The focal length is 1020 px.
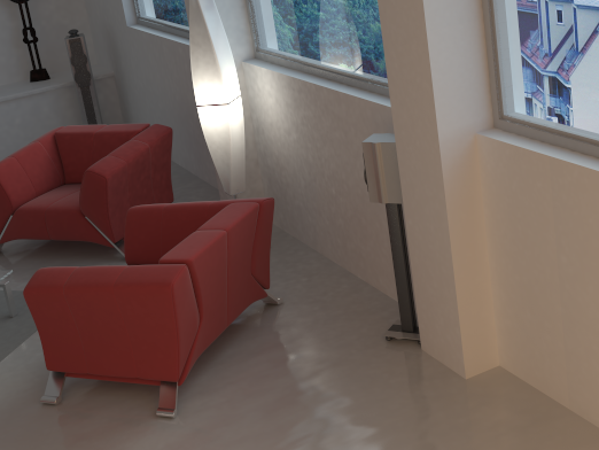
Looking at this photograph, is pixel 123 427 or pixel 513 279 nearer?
pixel 513 279

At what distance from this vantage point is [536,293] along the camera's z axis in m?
4.57

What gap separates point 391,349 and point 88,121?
5.68 metres

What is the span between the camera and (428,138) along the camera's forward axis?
15.2 feet

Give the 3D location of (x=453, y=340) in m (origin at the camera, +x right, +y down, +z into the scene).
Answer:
(0.75, 0.56, 4.98)

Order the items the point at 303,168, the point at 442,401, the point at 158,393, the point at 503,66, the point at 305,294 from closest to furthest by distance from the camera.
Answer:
the point at 503,66 < the point at 442,401 < the point at 158,393 < the point at 305,294 < the point at 303,168

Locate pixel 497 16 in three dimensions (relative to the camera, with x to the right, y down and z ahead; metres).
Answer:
(0.88, -0.92, 4.43)

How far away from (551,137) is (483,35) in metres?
0.58

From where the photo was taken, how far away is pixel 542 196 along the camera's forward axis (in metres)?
4.31

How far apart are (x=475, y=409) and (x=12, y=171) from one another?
13.7ft

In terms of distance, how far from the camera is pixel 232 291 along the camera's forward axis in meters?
5.50

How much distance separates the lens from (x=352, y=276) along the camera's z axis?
20.7ft

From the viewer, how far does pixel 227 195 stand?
7513 mm

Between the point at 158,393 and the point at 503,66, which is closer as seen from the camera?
the point at 503,66

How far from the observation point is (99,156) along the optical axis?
7.68 meters

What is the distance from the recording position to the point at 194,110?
328 inches

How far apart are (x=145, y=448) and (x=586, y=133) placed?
8.11 feet

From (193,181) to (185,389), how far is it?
355 cm

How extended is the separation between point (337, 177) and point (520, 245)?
1.79 m

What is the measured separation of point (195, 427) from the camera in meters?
4.95

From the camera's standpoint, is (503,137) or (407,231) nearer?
(503,137)

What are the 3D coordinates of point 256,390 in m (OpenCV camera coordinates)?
(-0.21, 0.83, 5.19)

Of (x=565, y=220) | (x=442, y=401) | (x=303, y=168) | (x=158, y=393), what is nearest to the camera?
(x=565, y=220)
